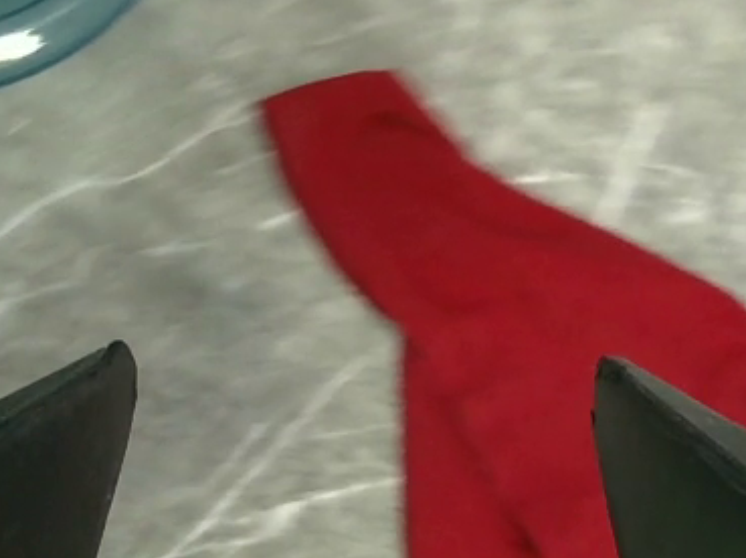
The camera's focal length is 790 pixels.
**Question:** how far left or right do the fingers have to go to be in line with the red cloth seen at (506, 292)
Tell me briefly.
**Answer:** Something like 5.9 cm to the right.

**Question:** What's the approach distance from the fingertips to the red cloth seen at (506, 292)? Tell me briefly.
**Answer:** The red cloth seen at (506, 292): 16.1 cm.

